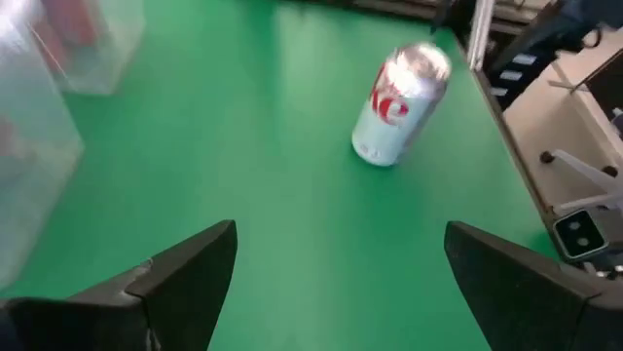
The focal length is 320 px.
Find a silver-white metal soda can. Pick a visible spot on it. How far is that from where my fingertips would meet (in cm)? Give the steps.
Where the fingertips would meet: pixel (343, 233), depth ≈ 11.0 cm
Silver-white metal soda can: pixel (410, 86), depth ≈ 29.1 cm
Forward = object depth - fingertip depth = 29.1 - 11.0 = 18.1 cm
Right of the fingertips ≈ 7.9 cm
Down from the fingertips ≈ -10.4 cm
Straight-line distance = sqrt(forward^2 + right^2 + down^2) = sqrt(18.1^2 + 7.9^2 + (-10.4)^2) = 22.3 cm
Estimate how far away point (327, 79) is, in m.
0.46
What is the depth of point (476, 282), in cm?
9.0
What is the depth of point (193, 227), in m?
0.30
